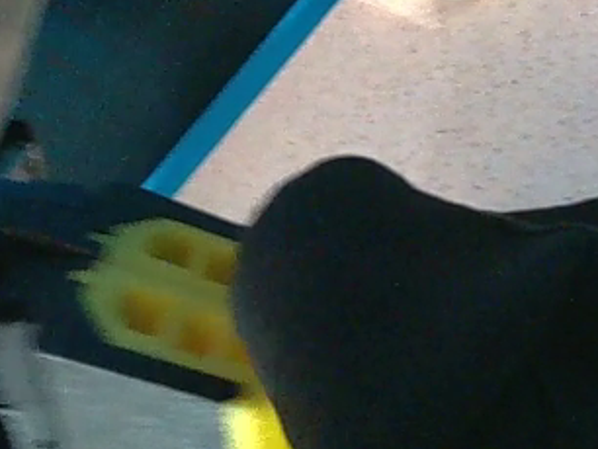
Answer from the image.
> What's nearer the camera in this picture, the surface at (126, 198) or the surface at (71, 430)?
the surface at (71, 430)
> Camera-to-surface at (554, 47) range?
approx. 17.7 inches
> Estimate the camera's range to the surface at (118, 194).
approx. 6.6 inches
